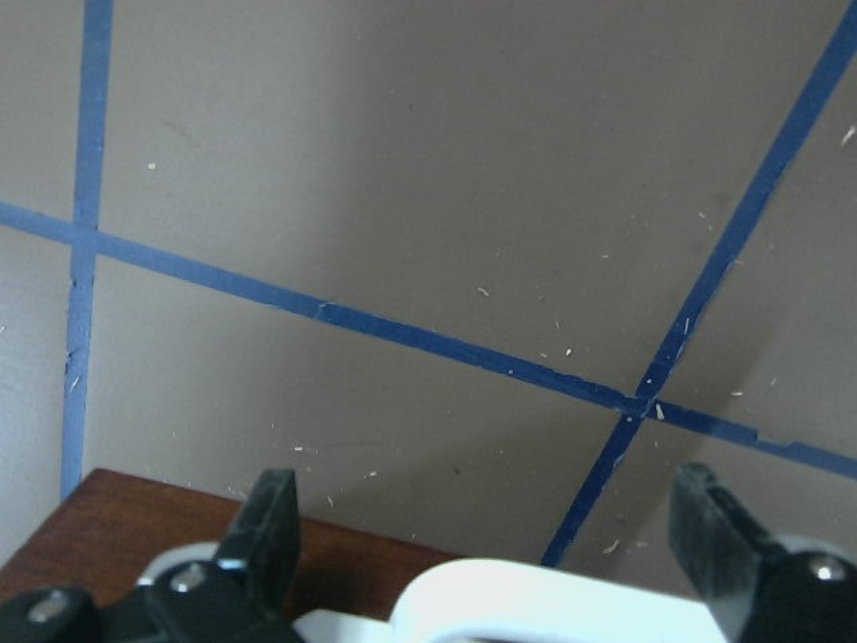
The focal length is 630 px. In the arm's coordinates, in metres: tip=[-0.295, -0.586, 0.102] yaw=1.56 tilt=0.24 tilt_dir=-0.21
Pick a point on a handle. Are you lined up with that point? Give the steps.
Handle: at (537, 602)
Where the gripper would land: (485, 306)
Error right in the picture ≈ 0.014 m
Error up in the picture ≈ -0.036 m
Picture right, in the arm's axes = (cos(yaw), sin(yaw)) = (cos(1.56), sin(1.56)) = (0.011, 1.000)
Picture up, in the arm's axes = (-sin(yaw), cos(yaw)) = (-1.000, 0.011)
Move = error right × picture right + error up × picture up = 0.014 × (0.011, 1.000) + (-0.036) × (-1.000, 0.011) = (0.036, 0.014) m
Goal = tip + move = (-0.295, -0.586) + (0.036, 0.014) = (-0.259, -0.572) m
Distance to move = √(0.036² + 0.014²) = 0.039 m
Lined up (within 0.02 m)? 0.039 ≥ 0.02, so no
